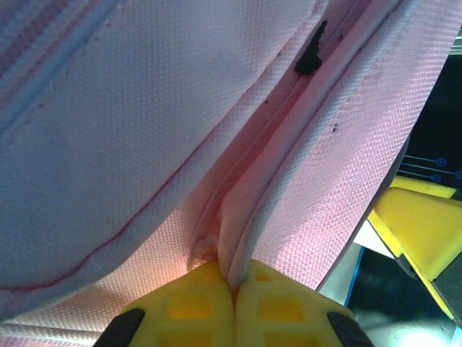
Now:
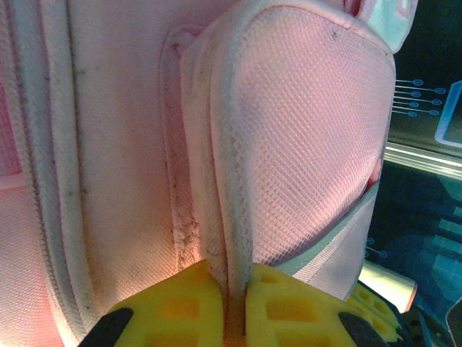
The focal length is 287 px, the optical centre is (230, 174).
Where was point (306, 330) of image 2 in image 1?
on the gripper
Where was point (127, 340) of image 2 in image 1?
on the gripper
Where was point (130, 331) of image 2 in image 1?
on the gripper
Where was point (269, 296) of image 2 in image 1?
on the gripper
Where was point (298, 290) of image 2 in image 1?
on the gripper
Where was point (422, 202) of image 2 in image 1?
out of view
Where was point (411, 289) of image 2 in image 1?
out of view
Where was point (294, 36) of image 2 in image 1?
out of view
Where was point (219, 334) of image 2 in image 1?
on the gripper
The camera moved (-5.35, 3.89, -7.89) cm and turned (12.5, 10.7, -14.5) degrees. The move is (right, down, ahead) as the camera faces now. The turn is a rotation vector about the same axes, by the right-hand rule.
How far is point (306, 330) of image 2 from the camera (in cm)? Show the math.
In image 1: it moves with the camera, so can't triangulate
Depth ≈ 5.7 cm
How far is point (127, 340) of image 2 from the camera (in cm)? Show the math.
In image 1: it moves with the camera, so can't triangulate
Depth ≈ 5.3 cm
